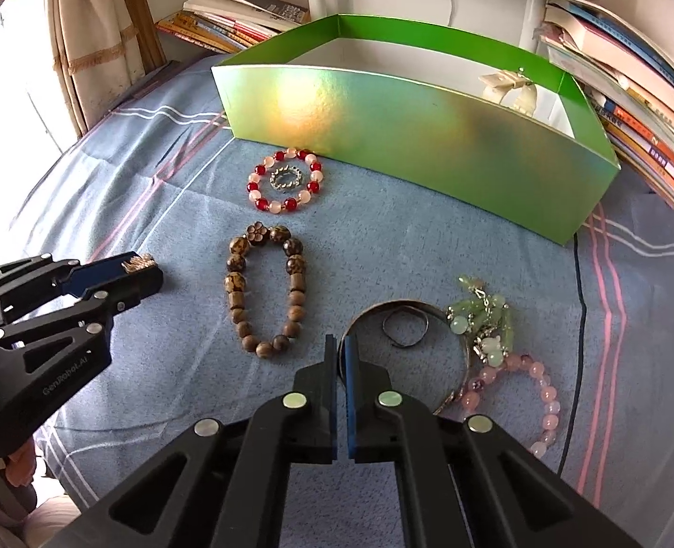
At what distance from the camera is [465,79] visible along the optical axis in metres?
0.24

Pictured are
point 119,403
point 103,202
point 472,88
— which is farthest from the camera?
point 472,88

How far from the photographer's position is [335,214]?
0.17m

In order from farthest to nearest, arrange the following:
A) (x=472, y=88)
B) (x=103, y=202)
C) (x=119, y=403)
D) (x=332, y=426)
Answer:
1. (x=472, y=88)
2. (x=103, y=202)
3. (x=119, y=403)
4. (x=332, y=426)

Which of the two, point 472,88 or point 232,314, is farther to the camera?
point 472,88

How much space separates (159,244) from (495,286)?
212 mm

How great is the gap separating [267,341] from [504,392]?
11.7 centimetres

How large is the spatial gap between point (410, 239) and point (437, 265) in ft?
0.07

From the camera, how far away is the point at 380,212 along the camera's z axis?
0.556 ft

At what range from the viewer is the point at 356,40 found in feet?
0.86

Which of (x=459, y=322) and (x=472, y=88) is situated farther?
(x=472, y=88)

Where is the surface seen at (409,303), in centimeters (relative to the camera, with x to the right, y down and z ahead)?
(3.5, 1.4, 13.8)

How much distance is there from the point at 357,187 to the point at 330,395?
0.14 meters

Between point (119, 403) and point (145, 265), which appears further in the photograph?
point (145, 265)

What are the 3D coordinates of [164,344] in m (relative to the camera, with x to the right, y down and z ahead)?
(-0.096, 0.039, 0.136)

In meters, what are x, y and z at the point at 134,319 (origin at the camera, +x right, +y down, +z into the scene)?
(-0.125, 0.028, 0.144)

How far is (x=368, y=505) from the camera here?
0.09 m

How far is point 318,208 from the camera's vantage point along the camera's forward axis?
174 millimetres

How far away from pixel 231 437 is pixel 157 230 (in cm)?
16.8

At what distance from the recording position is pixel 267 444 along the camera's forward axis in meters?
0.06

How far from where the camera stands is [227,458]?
0.199 ft

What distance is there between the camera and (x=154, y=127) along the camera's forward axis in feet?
0.85

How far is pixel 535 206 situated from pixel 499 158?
1.53 inches
